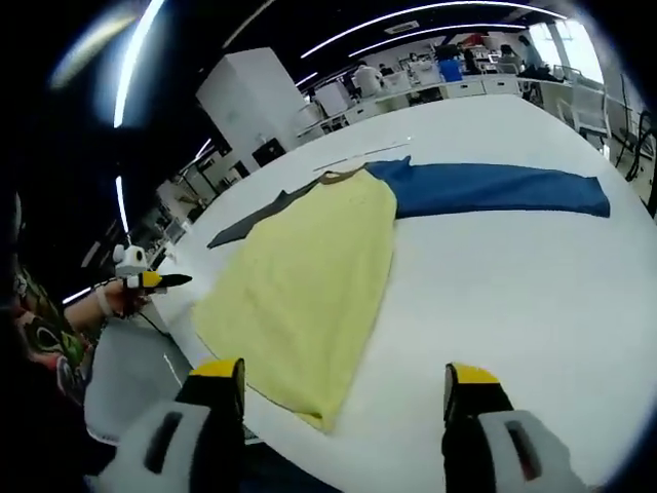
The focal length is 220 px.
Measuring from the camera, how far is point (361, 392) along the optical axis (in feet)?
0.441

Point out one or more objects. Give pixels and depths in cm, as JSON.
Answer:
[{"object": "blue strip", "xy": [493, 188], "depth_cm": 20.6}]

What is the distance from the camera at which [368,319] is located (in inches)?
6.89

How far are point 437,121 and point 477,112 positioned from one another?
141 mm

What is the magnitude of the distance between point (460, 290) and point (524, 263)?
0.212 ft

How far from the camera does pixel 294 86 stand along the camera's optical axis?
2.570m

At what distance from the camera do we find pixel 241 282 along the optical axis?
1.074 ft

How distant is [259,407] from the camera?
0.157 m

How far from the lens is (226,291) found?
338 mm

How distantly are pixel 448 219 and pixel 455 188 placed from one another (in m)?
0.060

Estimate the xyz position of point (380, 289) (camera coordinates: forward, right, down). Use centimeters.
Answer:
(19.1, 3.5, 2.4)

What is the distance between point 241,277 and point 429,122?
0.627 meters

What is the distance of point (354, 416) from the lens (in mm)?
123

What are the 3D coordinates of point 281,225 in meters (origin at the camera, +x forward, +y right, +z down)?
(0.400, -0.115, -0.071)

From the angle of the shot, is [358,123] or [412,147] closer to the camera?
[412,147]

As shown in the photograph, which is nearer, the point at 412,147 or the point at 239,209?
the point at 412,147

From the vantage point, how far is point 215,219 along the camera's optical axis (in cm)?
94.6

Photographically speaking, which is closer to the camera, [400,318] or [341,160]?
[400,318]
